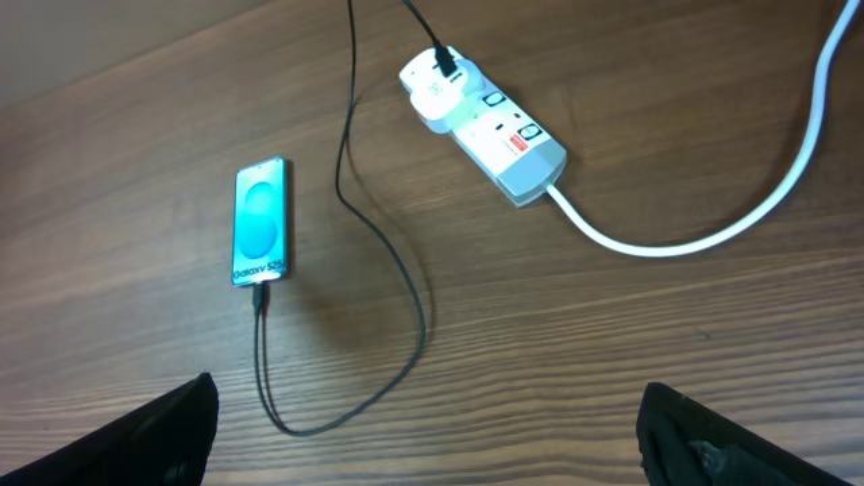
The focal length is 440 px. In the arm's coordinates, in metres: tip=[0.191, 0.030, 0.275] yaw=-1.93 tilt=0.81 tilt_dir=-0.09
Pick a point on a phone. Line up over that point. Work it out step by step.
Phone: pixel (259, 265)
Going straight down, the gripper lands at: (524, 399)
Offset right in the image ≈ -0.271 m
Offset up in the image ≈ 0.133 m
Image right, in the arm's axes = (cos(yaw), sin(yaw)) = (cos(-1.93), sin(-1.93)) = (-0.352, -0.936)
Image up, in the arm's axes = (-sin(yaw), cos(yaw)) = (0.936, -0.352)
Move = offset right * image right + offset up * image up = -0.271 * (-0.352, -0.936) + 0.133 * (0.936, -0.352) = (0.220, 0.207) m
Target = tip + move = (0.191, 0.030) + (0.220, 0.207) = (0.411, 0.237) m
Distance to move = sqrt(0.220^2 + 0.207^2) = 0.302 m
Already lined up (within 0.02 m)? 0.302 >= 0.02, so no
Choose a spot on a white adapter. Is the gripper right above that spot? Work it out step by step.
White adapter: pixel (463, 107)
Going straight down, the gripper lands at: (524, 399)
Offset right in the image ≈ -0.038 m
Offset up in the image ≈ 0.263 m
Image right, in the arm's axes = (cos(yaw), sin(yaw)) = (cos(-1.93), sin(-1.93)) = (-0.352, -0.936)
Image up, in the arm's axes = (-sin(yaw), cos(yaw)) = (0.936, -0.352)
Move = offset right * image right + offset up * image up = -0.038 * (-0.352, -0.936) + 0.263 * (0.936, -0.352) = (0.260, -0.057) m
Target = tip + move = (0.191, 0.030) + (0.260, -0.057) = (0.451, -0.027) m
Distance to move = sqrt(0.260^2 + (-0.057)^2) = 0.266 m
Lined up (within 0.02 m)? 0.266 >= 0.02, so no
